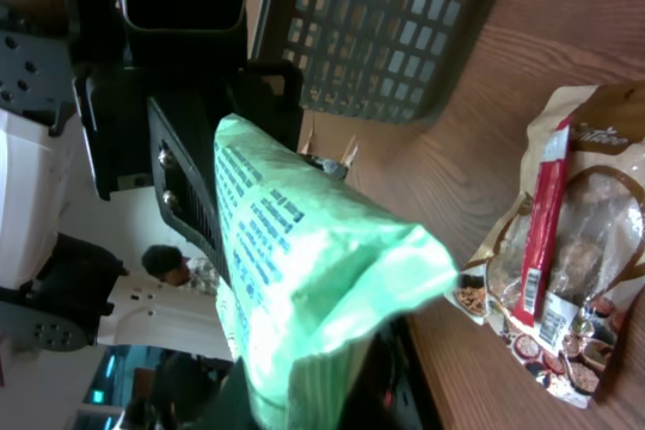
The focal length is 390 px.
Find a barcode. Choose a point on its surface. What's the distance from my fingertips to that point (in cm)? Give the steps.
Where the fingertips would meet: at (305, 355), depth ≈ 9.5 cm
Barcode: at (554, 321), depth ≈ 26.8 cm
Forward = object depth - fingertip depth = 26.8 - 9.5 = 17.3 cm
Right of the fingertips ≈ 17.4 cm
Down from the fingertips ≈ 4.1 cm
Distance = sqrt(forward^2 + right^2 + down^2) = sqrt(17.3^2 + 17.4^2 + 4.1^2) = 24.9 cm
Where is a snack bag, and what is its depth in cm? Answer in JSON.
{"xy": [626, 203], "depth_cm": 24.9}
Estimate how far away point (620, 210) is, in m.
0.252
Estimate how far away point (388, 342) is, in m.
0.491
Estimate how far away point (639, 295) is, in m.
0.246
